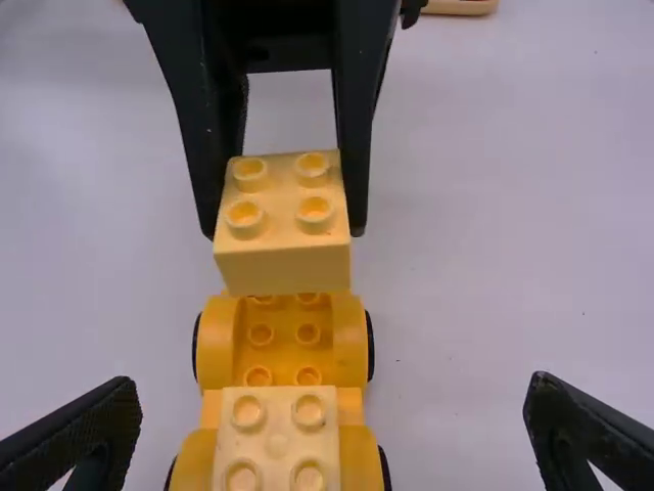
(1) How distant is the studded yellow block at 282,229 from the gripper fingertips?
Solution: Roughly 1.6 in.
(2) does the pale yellow block at 278,432 fall within 1.3 in of gripper tips
Solution: Yes.
